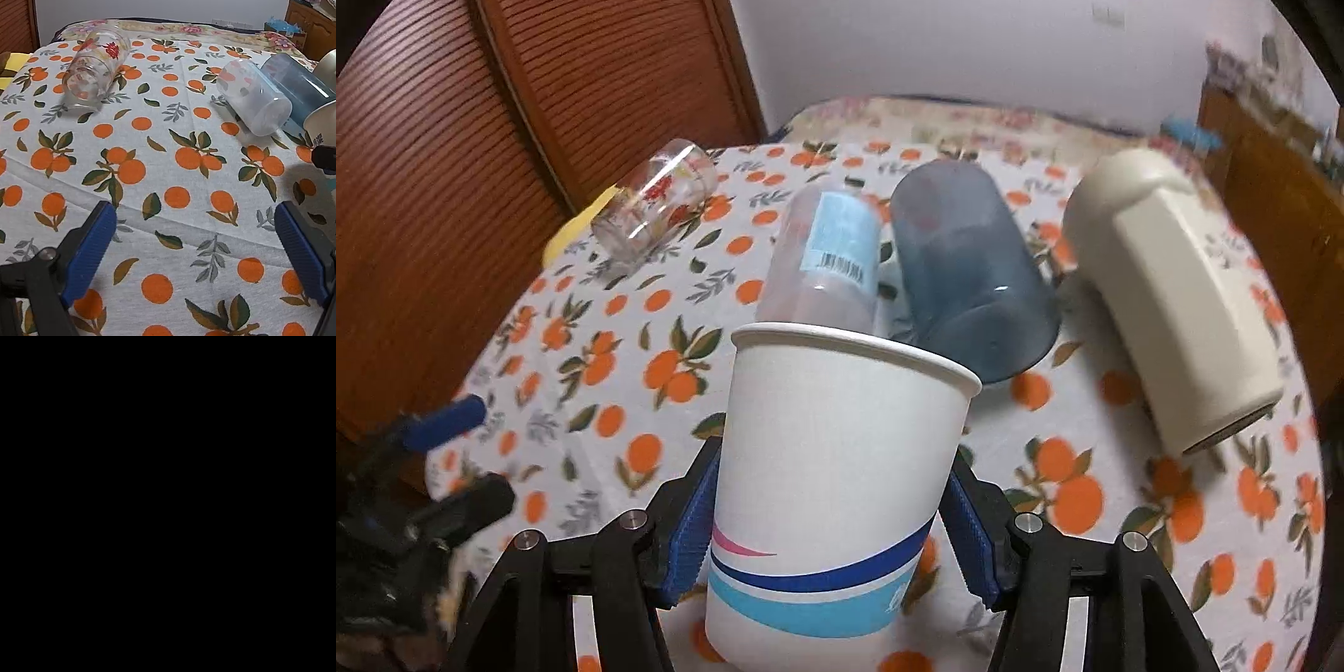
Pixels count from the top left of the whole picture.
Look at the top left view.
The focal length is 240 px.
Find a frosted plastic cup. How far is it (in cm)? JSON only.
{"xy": [254, 98], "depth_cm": 24.1}
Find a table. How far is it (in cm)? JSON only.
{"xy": [160, 185], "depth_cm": 19.5}
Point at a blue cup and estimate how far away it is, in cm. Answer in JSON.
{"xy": [301, 92], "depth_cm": 26.0}
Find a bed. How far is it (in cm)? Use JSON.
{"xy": [183, 30], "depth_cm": 126.1}
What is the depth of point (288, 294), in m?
0.141
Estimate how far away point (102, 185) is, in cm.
18.3
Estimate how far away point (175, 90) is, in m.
0.301
